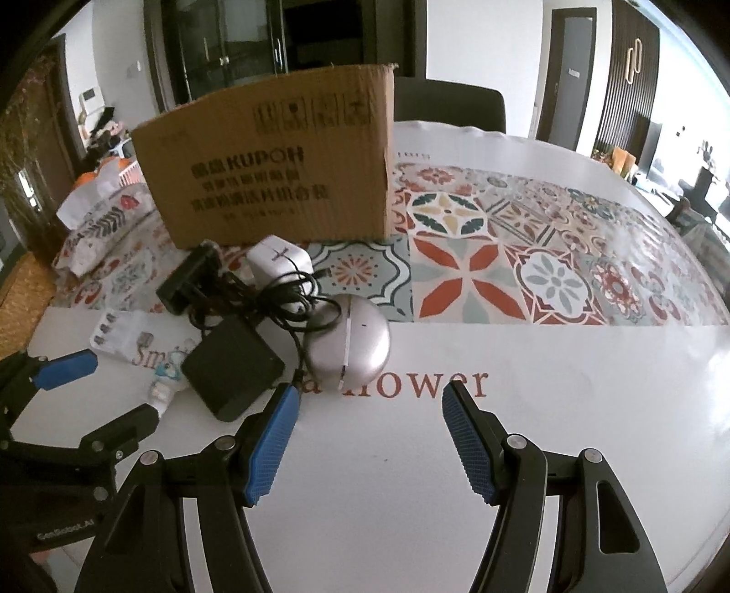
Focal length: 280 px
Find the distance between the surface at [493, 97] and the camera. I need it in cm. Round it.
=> 58 centimeters
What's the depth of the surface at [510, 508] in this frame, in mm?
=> 48 millimeters
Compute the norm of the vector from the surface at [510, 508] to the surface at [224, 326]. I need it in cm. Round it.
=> 16 centimeters
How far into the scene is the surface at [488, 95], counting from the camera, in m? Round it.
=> 0.58 meters
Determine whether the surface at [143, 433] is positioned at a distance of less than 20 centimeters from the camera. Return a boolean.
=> true
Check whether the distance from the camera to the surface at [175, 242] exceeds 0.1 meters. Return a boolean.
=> true
